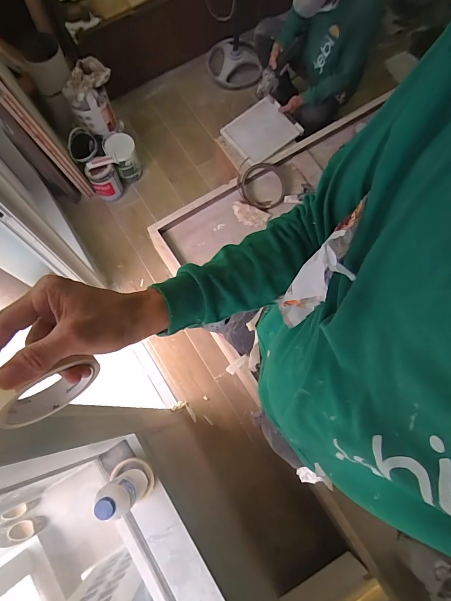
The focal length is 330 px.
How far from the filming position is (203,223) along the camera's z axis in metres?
1.74

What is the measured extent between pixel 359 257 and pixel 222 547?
5.141 feet

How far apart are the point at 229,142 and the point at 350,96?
0.80m

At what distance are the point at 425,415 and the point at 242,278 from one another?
0.643 ft

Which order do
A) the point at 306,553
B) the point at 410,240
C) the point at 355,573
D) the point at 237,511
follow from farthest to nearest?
the point at 237,511, the point at 306,553, the point at 355,573, the point at 410,240

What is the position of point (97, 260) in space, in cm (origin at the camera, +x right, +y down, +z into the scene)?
(-79.0, -22.1, 204.8)

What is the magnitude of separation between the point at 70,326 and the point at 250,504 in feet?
5.48

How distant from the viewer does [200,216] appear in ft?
5.71

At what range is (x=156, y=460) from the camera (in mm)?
1570

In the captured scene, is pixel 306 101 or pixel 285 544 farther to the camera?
pixel 306 101

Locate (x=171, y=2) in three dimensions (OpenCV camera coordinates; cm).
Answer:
(-34.8, -183.9, 233.7)

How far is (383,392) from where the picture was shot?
0.949 ft

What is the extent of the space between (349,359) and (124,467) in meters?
0.58

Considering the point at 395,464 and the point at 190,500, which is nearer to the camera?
the point at 395,464

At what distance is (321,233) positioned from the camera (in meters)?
0.36

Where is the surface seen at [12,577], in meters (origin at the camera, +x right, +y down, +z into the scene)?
(-0.952, 1.244, 1.299)

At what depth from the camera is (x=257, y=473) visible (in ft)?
5.48

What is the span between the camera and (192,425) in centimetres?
173.6

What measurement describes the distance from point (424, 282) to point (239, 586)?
1.53 metres

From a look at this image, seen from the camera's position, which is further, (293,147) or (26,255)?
(293,147)

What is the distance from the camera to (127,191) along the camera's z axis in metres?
2.22

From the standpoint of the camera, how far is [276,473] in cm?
167.7

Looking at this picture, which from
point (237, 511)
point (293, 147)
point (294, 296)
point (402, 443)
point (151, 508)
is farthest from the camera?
point (293, 147)
